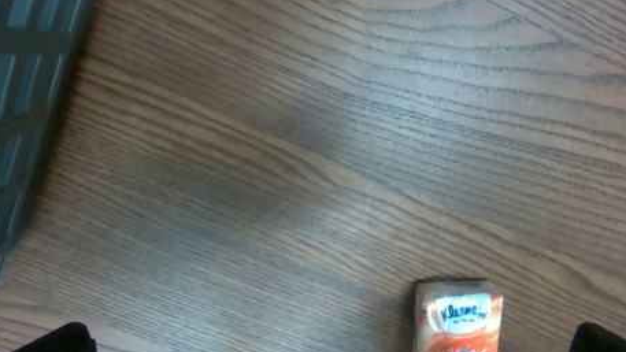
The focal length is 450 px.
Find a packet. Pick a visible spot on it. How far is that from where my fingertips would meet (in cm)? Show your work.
Where the fingertips would meet: at (319, 349), depth ≈ 9.5 cm
Packet: at (460, 306), depth ≈ 27.5 cm
Forward = object depth - fingertip depth = 27.5 - 9.5 = 18.0 cm
Right of the fingertips ≈ 8.6 cm
Down from the fingertips ≈ 3.7 cm
Total distance = sqrt(forward^2 + right^2 + down^2) = sqrt(18.0^2 + 8.6^2 + 3.7^2) = 20.3 cm
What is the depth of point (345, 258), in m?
0.291
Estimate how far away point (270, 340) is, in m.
0.303
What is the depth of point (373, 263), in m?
0.293
